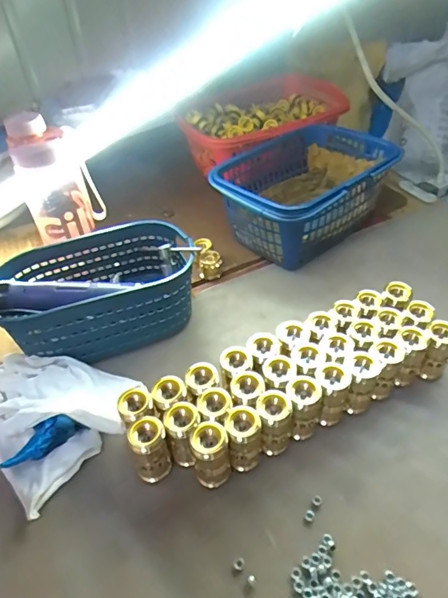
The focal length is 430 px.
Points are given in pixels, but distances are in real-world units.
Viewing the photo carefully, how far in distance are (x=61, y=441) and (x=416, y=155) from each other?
2.914 feet

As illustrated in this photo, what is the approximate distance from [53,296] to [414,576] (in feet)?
1.39

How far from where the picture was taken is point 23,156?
1.653 feet

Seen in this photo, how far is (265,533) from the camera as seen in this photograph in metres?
0.36

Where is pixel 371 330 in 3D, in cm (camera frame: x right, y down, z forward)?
(15.0, 3.2, 43.9)

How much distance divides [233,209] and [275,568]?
0.43 meters

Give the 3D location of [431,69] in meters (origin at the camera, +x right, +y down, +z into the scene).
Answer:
(0.428, -0.472, 0.890)

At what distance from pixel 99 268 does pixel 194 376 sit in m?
0.24

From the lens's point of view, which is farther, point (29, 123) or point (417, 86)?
point (417, 86)

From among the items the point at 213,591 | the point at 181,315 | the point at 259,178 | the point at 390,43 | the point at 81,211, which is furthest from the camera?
the point at 390,43

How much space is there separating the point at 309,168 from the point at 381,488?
19.57 inches

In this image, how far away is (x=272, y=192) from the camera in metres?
0.68

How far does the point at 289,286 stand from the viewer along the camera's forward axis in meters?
0.58

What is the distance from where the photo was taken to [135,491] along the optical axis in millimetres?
389

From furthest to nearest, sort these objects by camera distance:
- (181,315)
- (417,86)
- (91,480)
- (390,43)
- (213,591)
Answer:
(390,43)
(417,86)
(181,315)
(91,480)
(213,591)

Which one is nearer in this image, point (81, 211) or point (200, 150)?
point (81, 211)

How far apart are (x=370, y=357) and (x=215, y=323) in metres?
0.19

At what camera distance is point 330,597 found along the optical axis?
1.045 ft

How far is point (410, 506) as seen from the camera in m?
0.37

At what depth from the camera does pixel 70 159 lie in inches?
21.49

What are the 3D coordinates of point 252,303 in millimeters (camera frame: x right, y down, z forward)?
(37, 6, 552)

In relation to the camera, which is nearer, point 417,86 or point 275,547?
point 275,547

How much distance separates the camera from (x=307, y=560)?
0.34 metres
